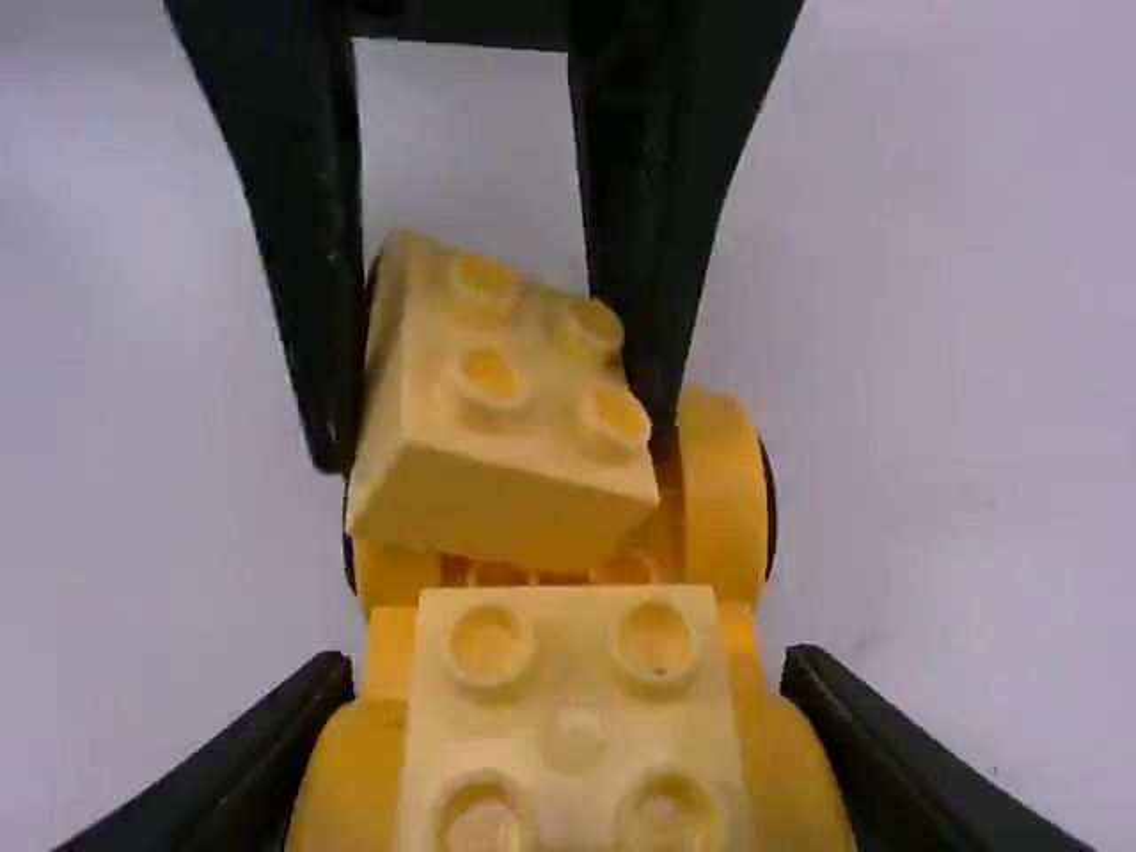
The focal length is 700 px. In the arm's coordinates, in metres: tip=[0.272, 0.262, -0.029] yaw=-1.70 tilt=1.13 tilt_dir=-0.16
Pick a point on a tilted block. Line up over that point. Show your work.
Tilted block: pixel (494, 400)
Going straight down, the gripper lands at: (575, 689)
Offset right in the picture ≈ -0.011 m
Offset up in the picture ≈ 0.020 m
Picture right, in the arm's axes = (cos(yaw), sin(yaw)) = (cos(-1.70), sin(-1.70)) = (-0.129, -0.992)
Picture up, in the arm's axes = (-sin(yaw), cos(yaw)) = (0.992, -0.129)
Move = offset right × picture right + offset up × picture up = -0.011 × (-0.129, -0.992) + 0.020 × (0.992, -0.129) = (0.021, 0.008) m
Target = tip + move = (0.272, 0.262) + (0.021, 0.008) = (0.293, 0.270) m
Distance to move = √(0.021² + 0.008²) = 0.022 m
Lined up already (within 0.02 m)? 0.022 ≥ 0.02, so no
